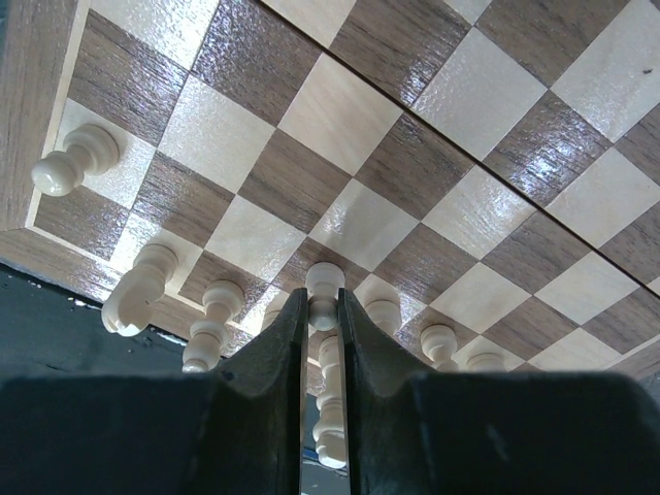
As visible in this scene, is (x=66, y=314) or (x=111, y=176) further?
(x=66, y=314)

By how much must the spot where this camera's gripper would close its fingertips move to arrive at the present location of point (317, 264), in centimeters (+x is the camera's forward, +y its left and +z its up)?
(1.2, 0.2, 1.2)

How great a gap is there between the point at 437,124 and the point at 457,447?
11.4 centimetres

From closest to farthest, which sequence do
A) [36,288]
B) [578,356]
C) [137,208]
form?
[137,208] < [578,356] < [36,288]

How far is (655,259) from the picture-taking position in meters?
0.15

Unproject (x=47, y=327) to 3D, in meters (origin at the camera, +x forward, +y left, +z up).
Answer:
(0.225, 0.158, -0.045)

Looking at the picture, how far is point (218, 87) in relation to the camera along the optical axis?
0.12 metres

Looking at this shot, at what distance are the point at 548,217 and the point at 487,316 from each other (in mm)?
51

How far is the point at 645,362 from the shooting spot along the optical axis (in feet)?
0.61

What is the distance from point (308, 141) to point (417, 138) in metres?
0.04

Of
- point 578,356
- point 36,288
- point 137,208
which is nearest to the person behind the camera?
point 137,208

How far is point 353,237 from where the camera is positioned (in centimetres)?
15.4

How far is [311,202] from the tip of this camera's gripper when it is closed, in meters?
0.04

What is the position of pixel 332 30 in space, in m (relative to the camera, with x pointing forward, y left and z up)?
(0.114, -0.001, 0.062)

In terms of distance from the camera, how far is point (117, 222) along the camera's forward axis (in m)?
0.15

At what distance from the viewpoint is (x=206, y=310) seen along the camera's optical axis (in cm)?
16.4

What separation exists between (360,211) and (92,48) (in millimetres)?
98

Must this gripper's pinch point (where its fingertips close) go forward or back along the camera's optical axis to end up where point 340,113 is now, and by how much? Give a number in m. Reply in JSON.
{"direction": "back", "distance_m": 0.022}

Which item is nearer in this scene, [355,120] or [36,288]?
[355,120]

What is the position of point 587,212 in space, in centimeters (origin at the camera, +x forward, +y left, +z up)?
(14.3, -9.3, 1.3)

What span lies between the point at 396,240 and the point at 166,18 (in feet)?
0.34

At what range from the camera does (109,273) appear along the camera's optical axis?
0.17 m

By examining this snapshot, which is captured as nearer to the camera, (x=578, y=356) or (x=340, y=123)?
(x=340, y=123)

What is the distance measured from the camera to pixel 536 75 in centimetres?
11.8

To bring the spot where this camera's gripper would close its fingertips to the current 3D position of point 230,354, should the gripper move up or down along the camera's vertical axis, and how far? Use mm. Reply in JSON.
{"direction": "down", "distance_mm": 33}

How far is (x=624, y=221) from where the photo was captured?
0.14 m
